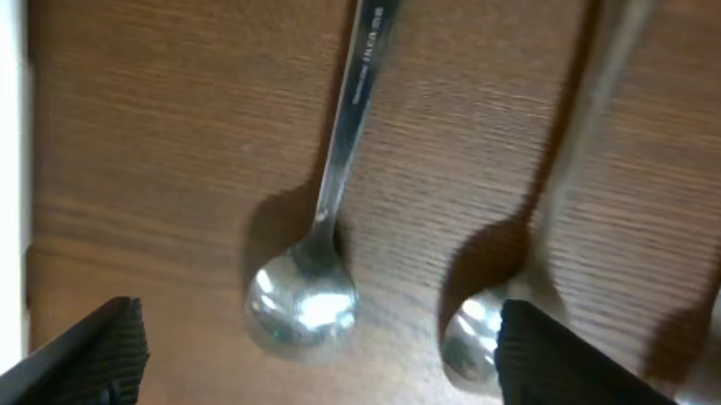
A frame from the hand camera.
[request] If you covered the half of the photo that doesn't show the thin metal utensil near (713, 395), which half would stay visible, left or right?
[reply] right
[request] If this image were spun half a turn, would the gripper appear right of the thin metal utensil near (713, 395)?
[reply] yes
